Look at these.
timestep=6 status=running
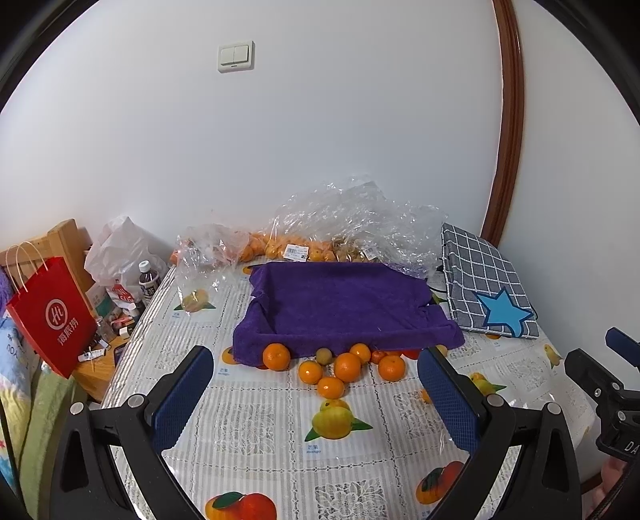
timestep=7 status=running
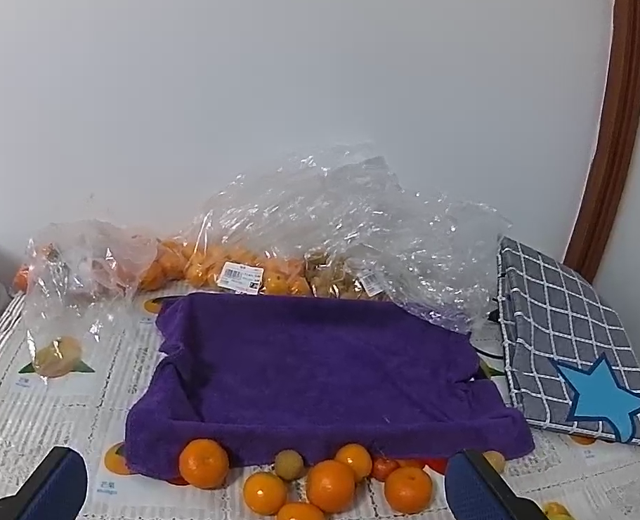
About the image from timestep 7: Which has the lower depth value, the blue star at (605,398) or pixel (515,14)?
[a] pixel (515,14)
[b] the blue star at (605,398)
b

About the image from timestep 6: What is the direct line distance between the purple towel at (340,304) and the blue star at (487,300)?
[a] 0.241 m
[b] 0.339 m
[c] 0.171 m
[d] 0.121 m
b

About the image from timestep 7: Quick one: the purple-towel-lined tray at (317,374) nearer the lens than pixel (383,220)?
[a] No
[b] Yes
b

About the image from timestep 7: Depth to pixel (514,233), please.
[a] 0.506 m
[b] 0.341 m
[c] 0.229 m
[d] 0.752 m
d

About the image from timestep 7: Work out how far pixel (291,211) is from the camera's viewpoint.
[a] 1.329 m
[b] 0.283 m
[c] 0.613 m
c

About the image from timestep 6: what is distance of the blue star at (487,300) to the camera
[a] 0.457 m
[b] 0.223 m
a

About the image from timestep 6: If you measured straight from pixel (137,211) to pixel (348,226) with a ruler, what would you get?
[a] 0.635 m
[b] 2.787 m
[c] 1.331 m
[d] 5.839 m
a

